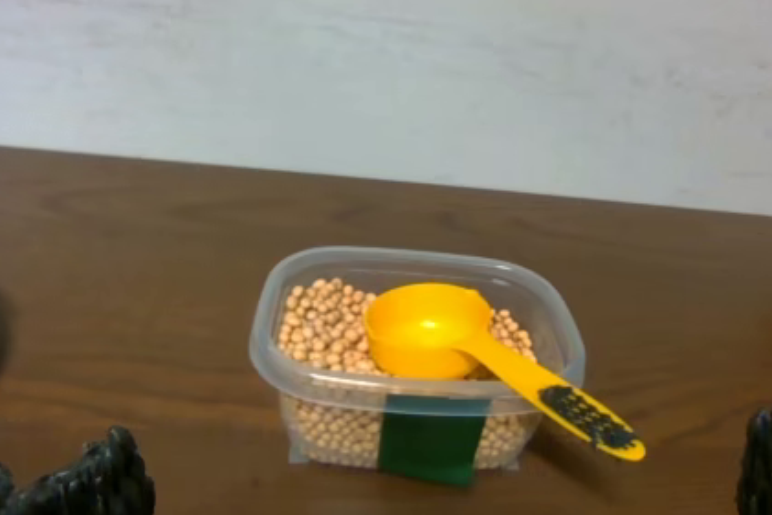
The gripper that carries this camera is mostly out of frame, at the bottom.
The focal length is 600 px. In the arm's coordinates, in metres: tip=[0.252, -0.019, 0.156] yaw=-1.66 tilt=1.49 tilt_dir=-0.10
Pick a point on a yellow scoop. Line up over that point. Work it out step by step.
Yellow scoop: at (428, 321)
Going straight down, the gripper lands: below the picture
Offset right in the picture ≈ 0.010 m
Offset up in the picture ≈ 0.192 m
Picture right, in the arm's axes = (cos(yaw), sin(yaw)) = (cos(-1.66), sin(-1.66)) = (-0.089, -0.996)
Picture up, in the arm's axes = (-sin(yaw), cos(yaw)) = (0.996, -0.089)
Move = offset right · picture right + offset up · picture up = 0.010 · (-0.089, -0.996) + 0.192 · (0.996, -0.089) = (0.190, -0.027) m
New position = tip + move = (0.252, -0.019) + (0.190, -0.027) = (0.442, -0.046) m
Distance to move = √(0.190² + (-0.027)²) = 0.192 m
Lined up before moving (within 0.02 m)? 0.192 ≥ 0.02, so no
